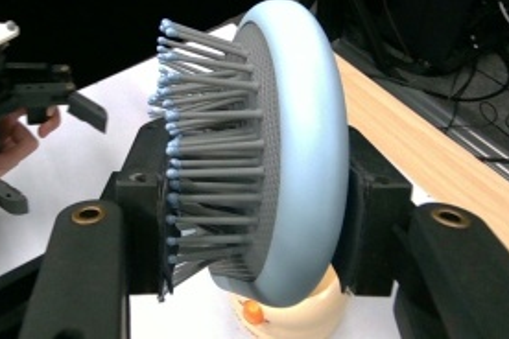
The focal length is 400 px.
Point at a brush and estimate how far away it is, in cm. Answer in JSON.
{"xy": [246, 102], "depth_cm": 8.8}
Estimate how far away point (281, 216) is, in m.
0.074
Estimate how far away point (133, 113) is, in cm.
56.4
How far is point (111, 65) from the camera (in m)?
1.153
